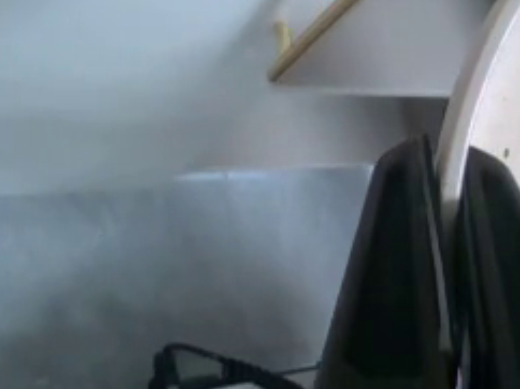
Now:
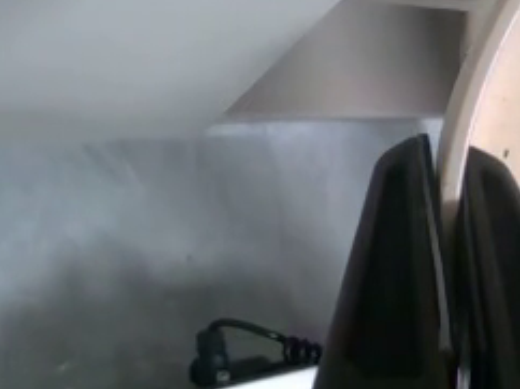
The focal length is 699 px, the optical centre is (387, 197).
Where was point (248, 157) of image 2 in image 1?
[210, 202]
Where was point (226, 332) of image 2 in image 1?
[177, 353]
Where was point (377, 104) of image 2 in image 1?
[323, 156]
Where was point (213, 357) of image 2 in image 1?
[166, 375]
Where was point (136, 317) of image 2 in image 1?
[109, 339]
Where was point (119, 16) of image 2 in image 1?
[83, 119]
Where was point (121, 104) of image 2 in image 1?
[93, 170]
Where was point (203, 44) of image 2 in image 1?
[152, 132]
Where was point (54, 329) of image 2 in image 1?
[38, 350]
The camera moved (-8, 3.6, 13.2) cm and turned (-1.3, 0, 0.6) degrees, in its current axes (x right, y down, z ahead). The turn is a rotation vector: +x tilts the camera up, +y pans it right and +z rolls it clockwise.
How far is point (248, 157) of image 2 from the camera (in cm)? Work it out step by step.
Match in image 1: (210, 202)
Lens distortion: small
Without the rotation = (210, 202) rotated by (1.3, 0, -0.6) degrees = (210, 188)
Shift in x = 210 - 248 = -38 px
Pixels from centre = 210 - 387 = -177 px
Depth = (focal length * move right - pixels from centre * move ahead) / shift = (699 * (-8) - (-177) * 13.2) / (-38) = (-5592 - (-2336.4)) / (-38) = -3255.6 / (-38) = 85.7 cm
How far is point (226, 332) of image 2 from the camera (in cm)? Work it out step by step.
Match in image 1: (177, 353)
Lens distortion: small
Without the rotation = (177, 353) rotated by (1.3, 0, -0.6) degrees = (180, 339)
Shift in x = 180 - 226 = -46 px
Pixels from centre = 180 - 387 = -207 px
Depth = (focal length * move right - pixels from centre * move ahead) / shift = (699 * (-8) - (-207) * 13.2) / (-46) = (-5592 - (-2732.4)) / (-46) = -2859.6 / (-46) = 62.2 cm
